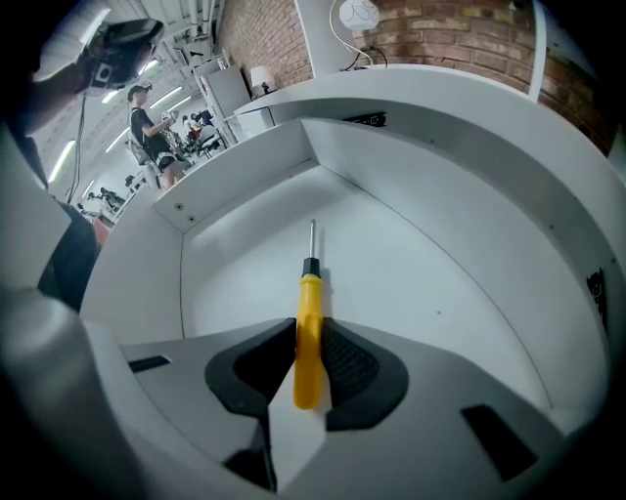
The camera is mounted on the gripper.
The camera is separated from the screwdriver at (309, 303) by 10.8 centimeters.
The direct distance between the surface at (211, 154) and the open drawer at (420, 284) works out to 456.5 centimeters.
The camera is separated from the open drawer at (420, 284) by 11.1 centimeters.
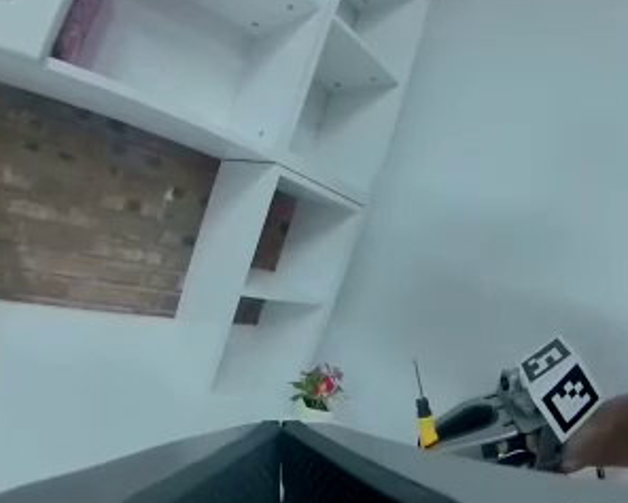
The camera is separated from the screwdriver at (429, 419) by 32.2 centimeters.
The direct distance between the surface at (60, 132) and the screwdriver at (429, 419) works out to 84.1 centimeters.
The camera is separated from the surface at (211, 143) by 58.7 centimeters.
